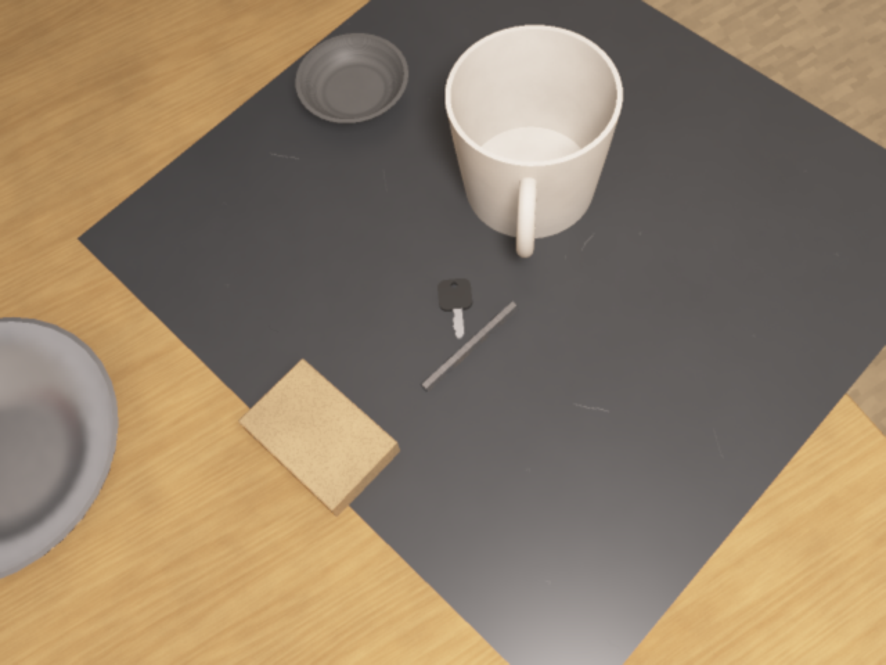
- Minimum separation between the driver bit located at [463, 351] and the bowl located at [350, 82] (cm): 15.8 cm
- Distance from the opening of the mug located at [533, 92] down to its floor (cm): 8.2 cm
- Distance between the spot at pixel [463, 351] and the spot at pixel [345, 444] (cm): 8.9 cm
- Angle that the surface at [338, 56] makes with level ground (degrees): 44°
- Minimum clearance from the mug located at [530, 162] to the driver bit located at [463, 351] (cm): 2.8 cm
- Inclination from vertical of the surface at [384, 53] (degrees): 40°
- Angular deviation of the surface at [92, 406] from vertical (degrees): 52°
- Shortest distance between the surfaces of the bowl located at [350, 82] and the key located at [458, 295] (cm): 12.5 cm
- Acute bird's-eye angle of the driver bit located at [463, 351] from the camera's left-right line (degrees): 44°
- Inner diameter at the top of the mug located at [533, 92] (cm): 9.3 cm
